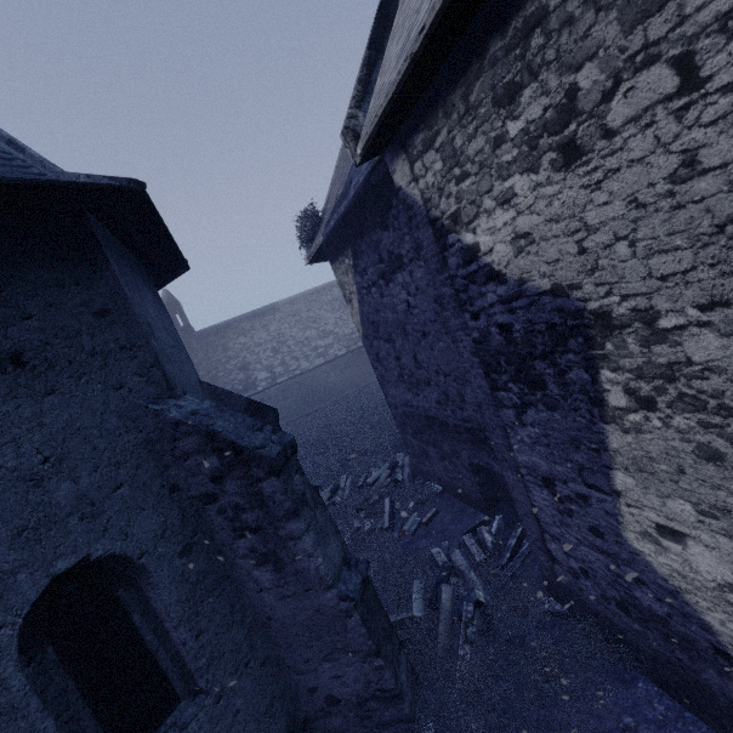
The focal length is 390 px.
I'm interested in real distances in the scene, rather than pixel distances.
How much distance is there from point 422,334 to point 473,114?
14.4 ft

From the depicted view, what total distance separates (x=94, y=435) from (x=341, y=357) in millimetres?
26887

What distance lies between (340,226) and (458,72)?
5.86m

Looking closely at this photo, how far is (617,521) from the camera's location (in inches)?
150

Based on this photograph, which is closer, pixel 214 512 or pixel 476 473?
pixel 214 512

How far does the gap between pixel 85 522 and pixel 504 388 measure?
14.8 feet

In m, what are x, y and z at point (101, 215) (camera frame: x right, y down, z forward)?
(-3.10, -1.76, 4.62)

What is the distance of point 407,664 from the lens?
198 inches

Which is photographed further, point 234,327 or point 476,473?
point 234,327

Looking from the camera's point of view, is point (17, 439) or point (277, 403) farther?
point (277, 403)

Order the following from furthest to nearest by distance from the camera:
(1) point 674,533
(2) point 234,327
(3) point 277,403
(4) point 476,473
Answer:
(2) point 234,327 > (3) point 277,403 > (4) point 476,473 > (1) point 674,533

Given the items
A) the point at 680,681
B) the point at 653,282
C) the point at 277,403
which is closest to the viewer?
the point at 653,282

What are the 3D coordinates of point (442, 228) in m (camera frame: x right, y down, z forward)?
(0.87, -1.57, 4.47)

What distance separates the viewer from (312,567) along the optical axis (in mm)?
4366

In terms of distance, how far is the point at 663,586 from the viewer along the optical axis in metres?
3.61

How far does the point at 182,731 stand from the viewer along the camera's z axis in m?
3.73

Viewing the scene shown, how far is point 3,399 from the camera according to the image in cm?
334

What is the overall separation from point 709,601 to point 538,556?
8.33 feet

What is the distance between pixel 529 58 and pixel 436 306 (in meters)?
4.06

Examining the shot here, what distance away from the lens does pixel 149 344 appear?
4456 millimetres

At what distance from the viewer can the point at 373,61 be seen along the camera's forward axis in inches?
188

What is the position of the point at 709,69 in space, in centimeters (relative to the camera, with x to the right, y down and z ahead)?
(171, -148, 195)

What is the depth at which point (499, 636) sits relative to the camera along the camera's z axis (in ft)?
18.2
